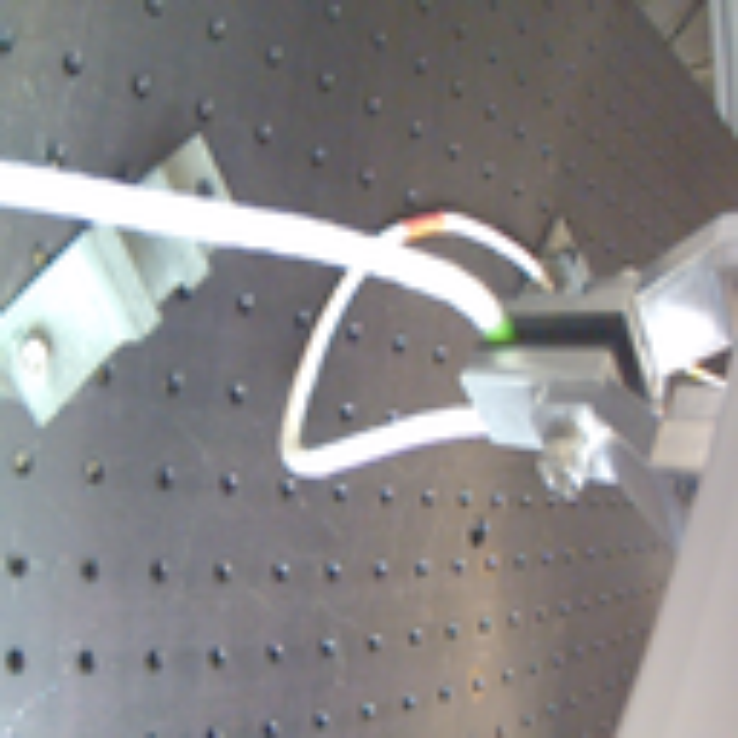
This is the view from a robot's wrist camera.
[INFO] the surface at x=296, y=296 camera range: 23.4 centimeters
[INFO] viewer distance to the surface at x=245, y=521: 22.2 centimeters
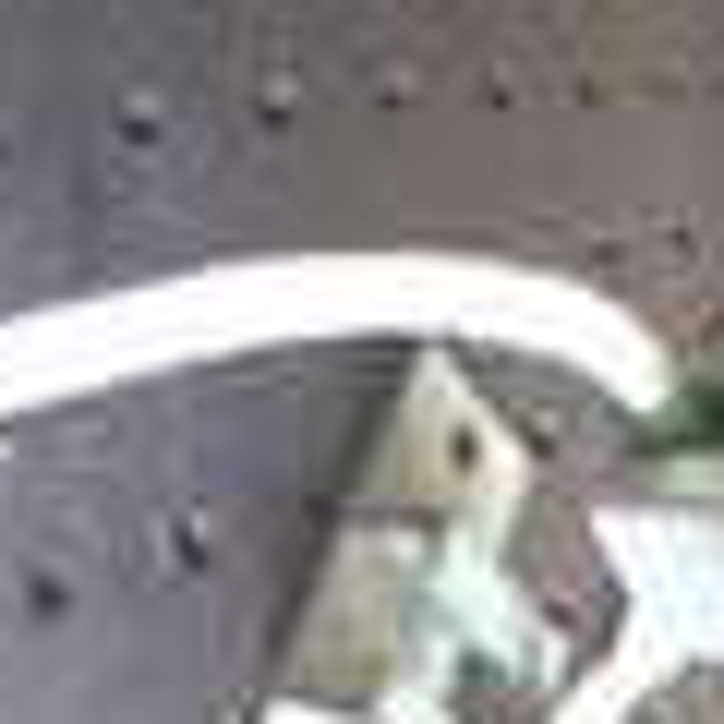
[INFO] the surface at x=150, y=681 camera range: 18.7 centimeters
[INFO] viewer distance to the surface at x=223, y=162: 20.1 centimeters
